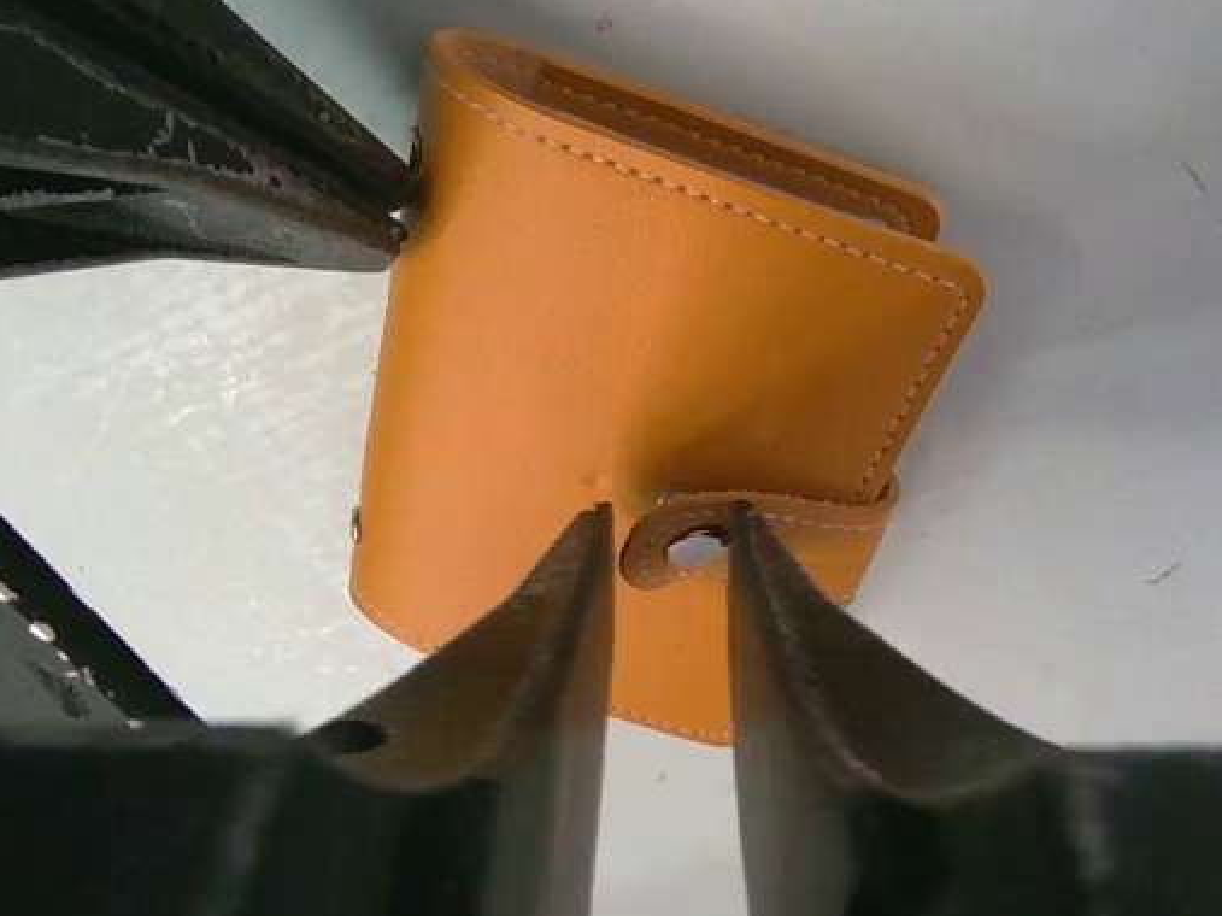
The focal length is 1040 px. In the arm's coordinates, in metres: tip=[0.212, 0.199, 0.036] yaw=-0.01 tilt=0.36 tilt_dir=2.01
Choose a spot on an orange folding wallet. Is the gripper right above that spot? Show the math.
Orange folding wallet: pixel (680, 304)
Where the gripper would land: (668, 530)
Error right in the image ≈ 0.001 m
Error up in the image ≈ 0.032 m
Image right, in the arm's axes = (cos(yaw), sin(yaw)) = (cos(-0.01), sin(-0.01)) = (1.000, -0.010)
Image up, in the arm's axes = (-sin(yaw), cos(yaw)) = (0.010, 1.000)
Move = error right × image right + error up × image up = 0.001 × (1.000, -0.010) + 0.032 × (0.010, 1.000) = (0.001, 0.032) m
Goal = tip + move = (0.212, 0.199) + (0.001, 0.032) = (0.213, 0.231) m
Distance to move = √(0.001² + 0.032²) = 0.032 m
Lined up (within 0.02 m)? 0.032 ≥ 0.02, so no
